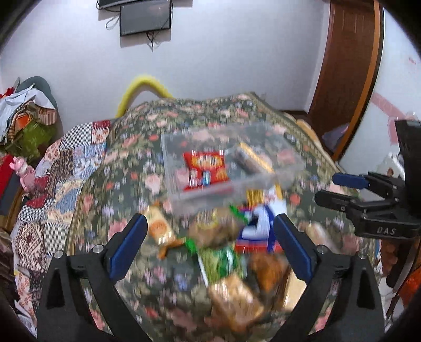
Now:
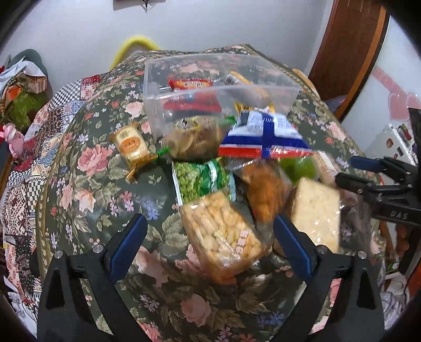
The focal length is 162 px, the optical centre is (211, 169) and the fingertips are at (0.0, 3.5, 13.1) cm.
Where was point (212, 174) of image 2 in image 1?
[229, 259]
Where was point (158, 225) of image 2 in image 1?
[188, 293]
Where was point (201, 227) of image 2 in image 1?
[223, 300]
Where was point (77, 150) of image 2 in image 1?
[104, 222]
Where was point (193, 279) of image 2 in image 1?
[215, 328]
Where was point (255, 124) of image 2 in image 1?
[263, 228]
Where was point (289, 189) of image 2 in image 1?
[286, 267]
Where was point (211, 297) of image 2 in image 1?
[229, 338]
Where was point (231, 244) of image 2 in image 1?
[243, 309]
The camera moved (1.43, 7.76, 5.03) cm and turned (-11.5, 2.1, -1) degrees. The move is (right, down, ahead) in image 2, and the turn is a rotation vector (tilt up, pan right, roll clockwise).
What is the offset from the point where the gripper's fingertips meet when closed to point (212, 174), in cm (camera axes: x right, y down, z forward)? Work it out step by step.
Match in image 1: (229, 259)
Lens distortion: too large to triangulate
Estimated depth ≈ 16.9 cm
Right of the camera = (x - centre x) · depth / focal length = (212 - 211) · 16.9 / 162 = 0.1 cm
Down from the camera = (y - centre y) · depth / focal length = (174 - 169) · 16.9 / 162 = 0.5 cm
From the fingertips = (right, down, depth) - fingertips = (0.1, 0.5, 16.9) - (0.0, 3.5, 13.1) = (0.1, -3.0, 3.8) cm
If I closed now, would that point be between the fingertips? no
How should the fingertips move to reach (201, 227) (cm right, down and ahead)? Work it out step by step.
Match in image 1: (223, 300)
Lens distortion: too large to triangulate
Estimated depth ≈ 12.4 cm
Right of the camera ≈ -0.8 cm
Down from the camera ≈ 4.6 cm
From the fingertips = (right, down, depth) - fingertips = (-0.8, 4.6, 12.4) - (0.0, 3.5, 13.1) = (-0.8, 1.1, -0.7) cm
If I closed now, would that point be between the fingertips? yes
